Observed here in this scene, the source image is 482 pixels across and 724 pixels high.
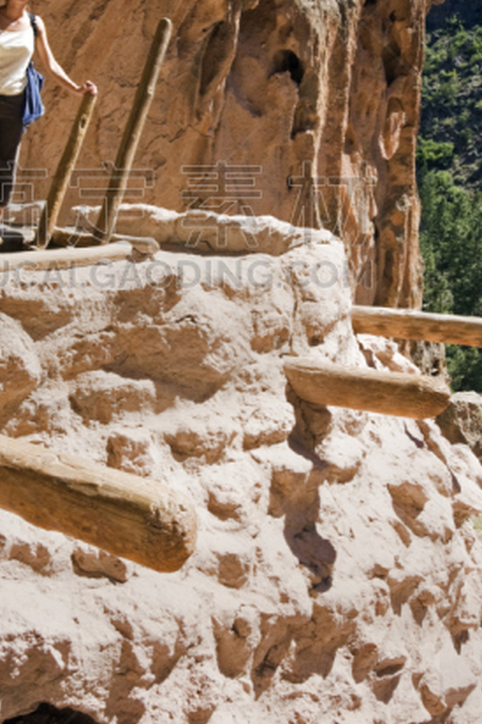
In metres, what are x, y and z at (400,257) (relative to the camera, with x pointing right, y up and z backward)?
(2.38, 1.59, -13.83)

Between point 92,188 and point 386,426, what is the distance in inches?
159

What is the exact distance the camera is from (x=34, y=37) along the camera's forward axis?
138 inches

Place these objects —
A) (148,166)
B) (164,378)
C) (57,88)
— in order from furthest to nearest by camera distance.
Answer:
(148,166)
(57,88)
(164,378)

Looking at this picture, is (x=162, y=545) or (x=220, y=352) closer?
(x=162, y=545)

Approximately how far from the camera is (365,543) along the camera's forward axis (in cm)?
309

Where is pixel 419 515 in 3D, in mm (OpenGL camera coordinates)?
(635, -539, -3459)

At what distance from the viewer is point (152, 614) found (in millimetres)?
2333

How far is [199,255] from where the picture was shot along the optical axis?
339cm

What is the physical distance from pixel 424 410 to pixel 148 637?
105 cm

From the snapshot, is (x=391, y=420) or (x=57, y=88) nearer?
(x=391, y=420)

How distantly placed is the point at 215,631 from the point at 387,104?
11.7 m

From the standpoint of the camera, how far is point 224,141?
9537 millimetres

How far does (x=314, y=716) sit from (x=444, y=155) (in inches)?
1122

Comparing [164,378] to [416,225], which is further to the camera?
[416,225]

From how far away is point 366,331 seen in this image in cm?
384

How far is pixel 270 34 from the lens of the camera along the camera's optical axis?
976 cm

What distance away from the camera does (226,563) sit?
258cm

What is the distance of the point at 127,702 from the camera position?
2260 mm

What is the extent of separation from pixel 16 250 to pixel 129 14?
4210 millimetres

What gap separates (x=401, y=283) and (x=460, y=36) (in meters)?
23.8

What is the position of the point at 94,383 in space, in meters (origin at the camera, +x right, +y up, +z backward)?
(-0.40, -0.06, -2.48)

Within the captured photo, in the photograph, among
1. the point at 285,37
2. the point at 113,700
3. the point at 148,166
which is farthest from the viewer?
the point at 285,37
